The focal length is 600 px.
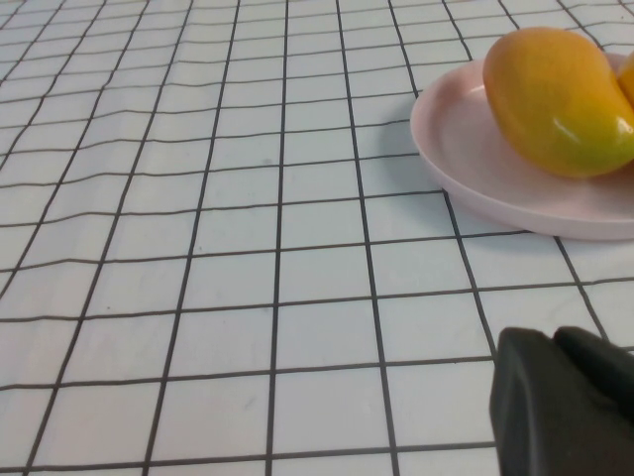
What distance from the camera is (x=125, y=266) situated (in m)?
0.324

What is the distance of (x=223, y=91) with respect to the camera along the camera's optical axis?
1.503ft

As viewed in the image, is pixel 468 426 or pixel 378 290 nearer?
pixel 468 426

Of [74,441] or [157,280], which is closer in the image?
[74,441]

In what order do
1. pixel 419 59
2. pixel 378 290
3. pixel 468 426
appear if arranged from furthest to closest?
pixel 419 59
pixel 378 290
pixel 468 426

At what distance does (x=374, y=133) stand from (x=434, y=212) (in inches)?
3.55

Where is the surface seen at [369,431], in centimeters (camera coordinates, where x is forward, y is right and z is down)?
(23.7, 2.2, 7.3)

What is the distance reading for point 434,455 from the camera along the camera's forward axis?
22.7 centimetres

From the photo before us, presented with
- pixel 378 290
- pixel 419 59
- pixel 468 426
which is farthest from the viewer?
pixel 419 59

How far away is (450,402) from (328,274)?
0.300 ft

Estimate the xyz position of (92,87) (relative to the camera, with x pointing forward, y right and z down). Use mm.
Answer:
(483, -177, -127)

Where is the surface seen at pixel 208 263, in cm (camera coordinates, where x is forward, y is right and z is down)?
(31.8, -5.6, 0.9)

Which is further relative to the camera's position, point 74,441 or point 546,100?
point 546,100

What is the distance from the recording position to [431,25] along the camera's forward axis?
1.680 feet

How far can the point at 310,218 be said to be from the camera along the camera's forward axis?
0.338m

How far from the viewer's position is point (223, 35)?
0.537 m

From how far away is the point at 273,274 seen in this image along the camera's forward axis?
0.308 meters

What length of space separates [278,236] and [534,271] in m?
0.133

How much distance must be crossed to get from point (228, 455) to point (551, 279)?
168 millimetres

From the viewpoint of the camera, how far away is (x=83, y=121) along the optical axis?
1.455 feet

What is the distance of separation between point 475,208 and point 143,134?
0.238 meters

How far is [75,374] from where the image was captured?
27.3cm

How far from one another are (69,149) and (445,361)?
29.9 centimetres
